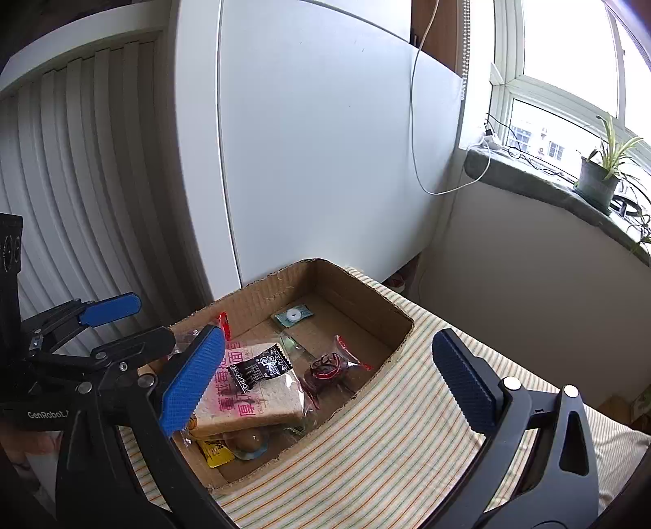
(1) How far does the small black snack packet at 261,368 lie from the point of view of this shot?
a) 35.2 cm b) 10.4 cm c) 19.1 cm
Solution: c
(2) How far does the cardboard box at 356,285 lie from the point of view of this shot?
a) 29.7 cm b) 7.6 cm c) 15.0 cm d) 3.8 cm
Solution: a
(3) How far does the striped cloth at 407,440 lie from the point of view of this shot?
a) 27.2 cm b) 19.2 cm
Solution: b
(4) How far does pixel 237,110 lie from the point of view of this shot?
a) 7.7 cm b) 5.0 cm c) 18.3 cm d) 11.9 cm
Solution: c
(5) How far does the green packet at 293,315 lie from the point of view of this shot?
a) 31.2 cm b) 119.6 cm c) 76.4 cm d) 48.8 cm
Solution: a
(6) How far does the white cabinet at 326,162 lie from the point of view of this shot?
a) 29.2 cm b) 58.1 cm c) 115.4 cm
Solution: a
